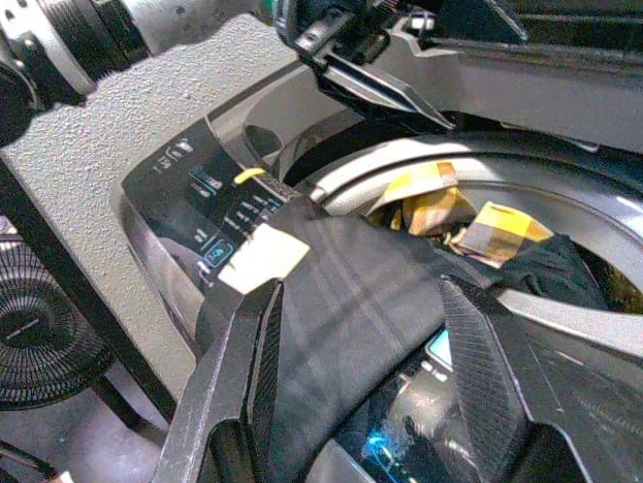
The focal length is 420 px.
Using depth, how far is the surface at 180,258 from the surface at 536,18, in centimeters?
36.9 cm
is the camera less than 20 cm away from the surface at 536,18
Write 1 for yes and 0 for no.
0
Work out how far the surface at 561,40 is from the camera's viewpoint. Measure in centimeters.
35.7 cm
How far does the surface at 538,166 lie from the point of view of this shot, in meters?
0.459 m
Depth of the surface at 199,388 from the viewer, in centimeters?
7.3 cm
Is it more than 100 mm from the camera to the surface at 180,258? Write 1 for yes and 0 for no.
1
